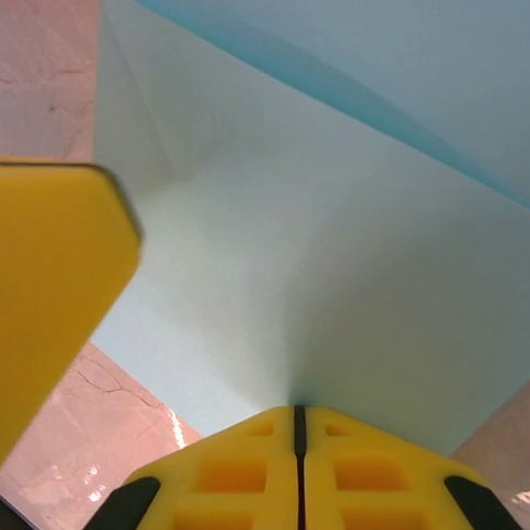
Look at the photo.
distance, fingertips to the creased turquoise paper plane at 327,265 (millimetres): 40
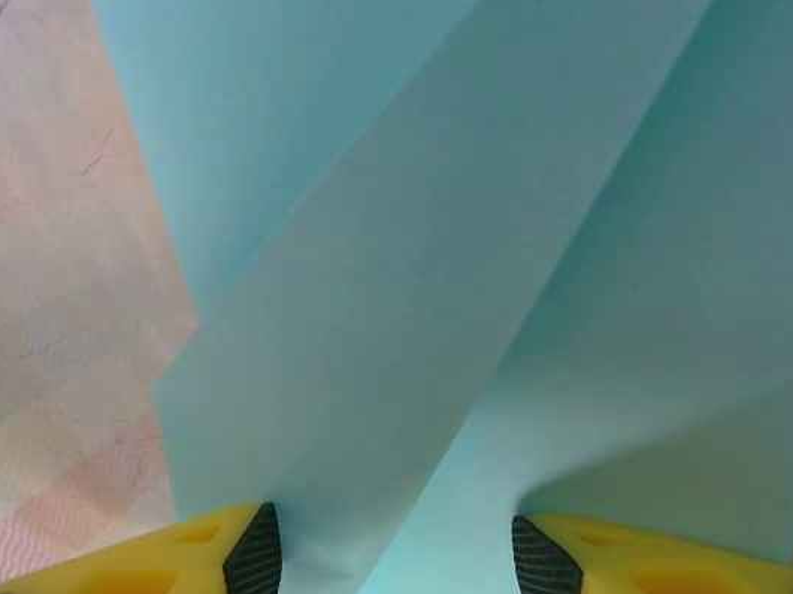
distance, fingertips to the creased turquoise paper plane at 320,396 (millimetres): 26
